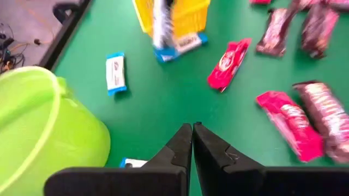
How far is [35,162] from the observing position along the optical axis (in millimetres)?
145

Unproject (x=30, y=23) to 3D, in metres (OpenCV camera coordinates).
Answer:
(-2.089, -1.102, 2.506)

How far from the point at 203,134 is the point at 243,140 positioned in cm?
15.1

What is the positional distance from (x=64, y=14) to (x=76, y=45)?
12.5 centimetres

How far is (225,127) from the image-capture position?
0.229m

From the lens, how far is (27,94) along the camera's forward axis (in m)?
0.230

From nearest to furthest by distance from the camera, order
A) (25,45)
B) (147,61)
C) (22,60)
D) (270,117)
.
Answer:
(270,117)
(147,61)
(22,60)
(25,45)

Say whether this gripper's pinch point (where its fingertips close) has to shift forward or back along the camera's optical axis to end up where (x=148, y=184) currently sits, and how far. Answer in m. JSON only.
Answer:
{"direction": "back", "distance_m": 0.074}

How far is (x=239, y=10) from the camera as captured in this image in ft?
1.053

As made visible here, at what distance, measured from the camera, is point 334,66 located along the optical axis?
0.230 metres

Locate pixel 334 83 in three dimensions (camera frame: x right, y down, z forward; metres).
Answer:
(0.199, -0.021, 0.220)

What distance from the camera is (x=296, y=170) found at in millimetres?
35

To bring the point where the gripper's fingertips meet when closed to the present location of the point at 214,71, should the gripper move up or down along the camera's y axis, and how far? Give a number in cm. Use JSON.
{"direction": "up", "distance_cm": 6.1}

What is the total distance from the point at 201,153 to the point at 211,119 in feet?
0.532

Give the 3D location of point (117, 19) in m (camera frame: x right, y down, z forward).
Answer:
(-0.134, -0.186, 0.405)

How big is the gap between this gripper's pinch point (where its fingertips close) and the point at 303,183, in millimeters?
76

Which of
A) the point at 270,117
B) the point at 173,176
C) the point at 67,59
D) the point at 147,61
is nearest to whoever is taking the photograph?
the point at 173,176

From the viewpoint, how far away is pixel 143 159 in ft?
0.777

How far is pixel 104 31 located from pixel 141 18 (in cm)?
14.5

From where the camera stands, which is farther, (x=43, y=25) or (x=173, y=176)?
(x=43, y=25)

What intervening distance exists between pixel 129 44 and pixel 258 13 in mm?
246

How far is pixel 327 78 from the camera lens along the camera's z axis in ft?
0.738

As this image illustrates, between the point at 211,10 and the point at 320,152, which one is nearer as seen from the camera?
the point at 320,152

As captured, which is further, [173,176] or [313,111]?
[313,111]

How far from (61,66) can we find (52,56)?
39 mm

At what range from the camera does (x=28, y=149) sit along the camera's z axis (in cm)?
24.8

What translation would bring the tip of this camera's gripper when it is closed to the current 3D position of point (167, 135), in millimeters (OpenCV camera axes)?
(-22, 31, 135)
